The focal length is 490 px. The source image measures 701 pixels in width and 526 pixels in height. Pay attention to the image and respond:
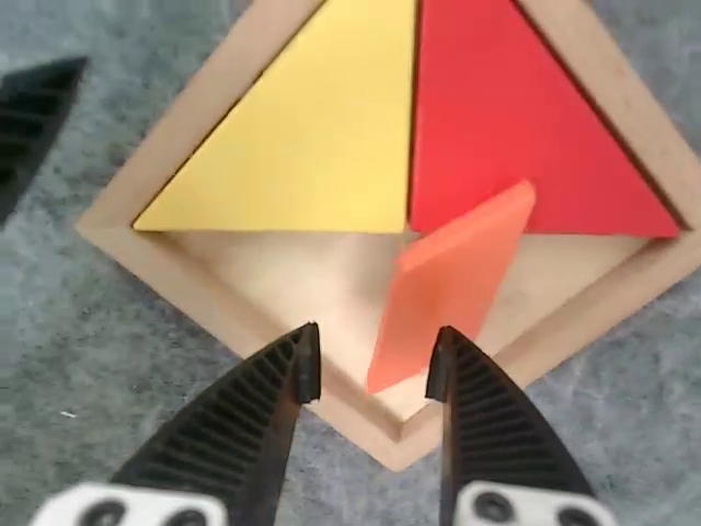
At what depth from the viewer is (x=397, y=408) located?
0.16m

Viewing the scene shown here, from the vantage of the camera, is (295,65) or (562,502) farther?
(295,65)

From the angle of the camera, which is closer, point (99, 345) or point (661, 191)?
point (661, 191)

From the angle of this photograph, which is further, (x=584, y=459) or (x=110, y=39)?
(x=584, y=459)

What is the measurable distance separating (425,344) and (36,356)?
0.12 meters

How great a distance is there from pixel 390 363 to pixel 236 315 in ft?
0.15

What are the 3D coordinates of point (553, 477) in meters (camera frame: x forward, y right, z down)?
(0.080, 0.031, 0.034)

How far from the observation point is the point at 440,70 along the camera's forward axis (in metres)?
0.11

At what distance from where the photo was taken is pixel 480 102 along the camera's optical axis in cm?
11.1

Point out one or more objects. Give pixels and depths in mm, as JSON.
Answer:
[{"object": "red triangle", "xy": [515, 132], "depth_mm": 114}, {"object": "square wooden tray", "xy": [198, 294], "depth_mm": 134}]

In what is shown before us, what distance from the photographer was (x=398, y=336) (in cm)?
13.5

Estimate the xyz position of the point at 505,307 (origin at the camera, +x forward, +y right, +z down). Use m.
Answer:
(0.143, 0.042, 0.013)

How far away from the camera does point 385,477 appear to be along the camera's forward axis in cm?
17.2

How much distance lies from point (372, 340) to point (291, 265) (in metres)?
0.03

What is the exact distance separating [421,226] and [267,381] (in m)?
0.05

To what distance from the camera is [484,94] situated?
11.1cm

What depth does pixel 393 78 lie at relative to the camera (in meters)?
0.11

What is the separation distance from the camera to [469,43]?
10.7 centimetres
